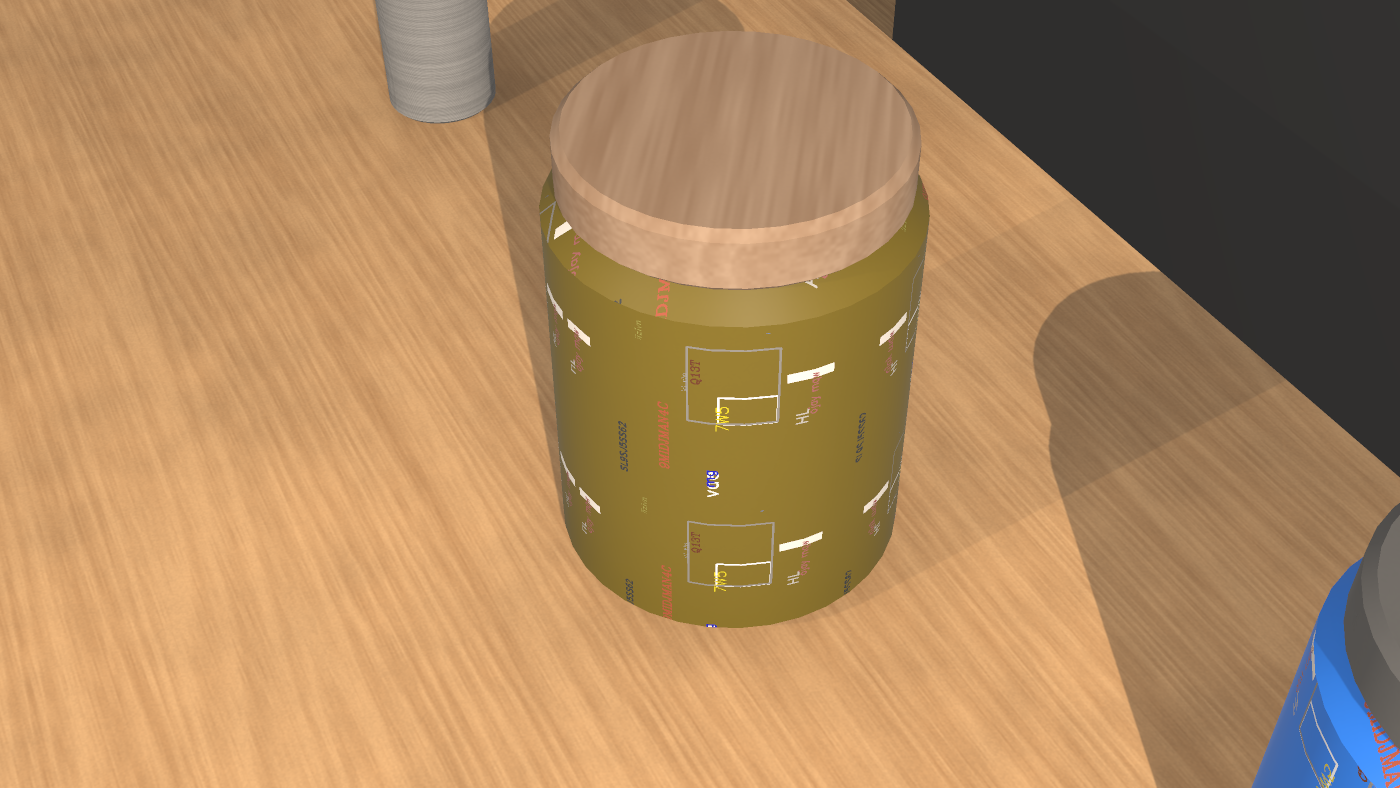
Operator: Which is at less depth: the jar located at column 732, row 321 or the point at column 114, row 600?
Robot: jar located at column 732, row 321
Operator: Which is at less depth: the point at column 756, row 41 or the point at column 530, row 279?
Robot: point at column 756, row 41
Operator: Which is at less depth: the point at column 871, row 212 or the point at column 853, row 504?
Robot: point at column 871, row 212
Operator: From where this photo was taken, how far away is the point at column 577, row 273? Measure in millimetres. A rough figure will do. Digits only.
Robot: 339
